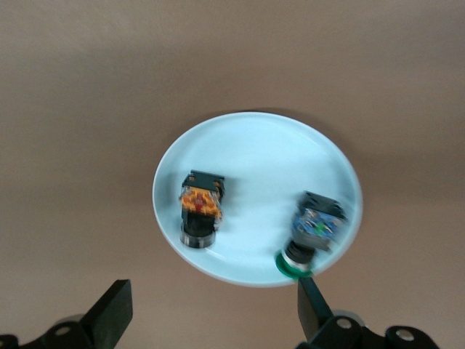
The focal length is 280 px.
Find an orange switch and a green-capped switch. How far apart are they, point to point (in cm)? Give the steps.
Orange switch: at (201, 207), depth ≈ 24.0 cm
Green-capped switch: at (312, 231), depth ≈ 23.8 cm
Difference in the image plane ≈ 9.6 cm
Depth difference = 24.0 − 23.8 = 0.2 cm
Distance = √(difference in the image plane² + depth difference²) = √(9.6² + 0.2²) = 9.6 cm
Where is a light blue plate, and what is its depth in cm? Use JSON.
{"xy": [258, 195], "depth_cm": 25.9}
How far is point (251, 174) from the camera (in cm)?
24.8
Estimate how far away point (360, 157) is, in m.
0.231
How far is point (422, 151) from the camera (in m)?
0.221
